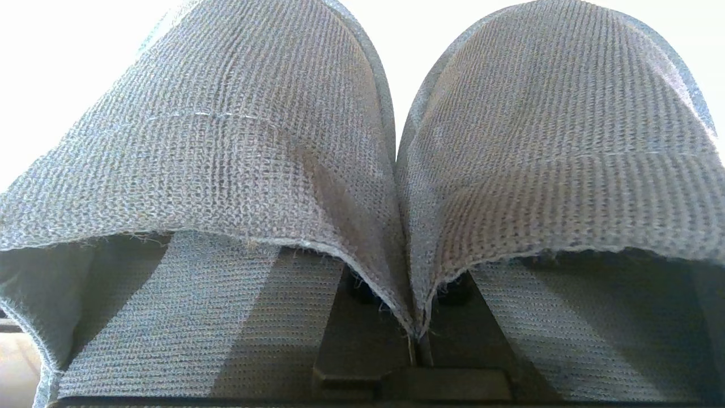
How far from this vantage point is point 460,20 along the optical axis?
40.1 centimetres

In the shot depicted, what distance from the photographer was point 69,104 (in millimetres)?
437
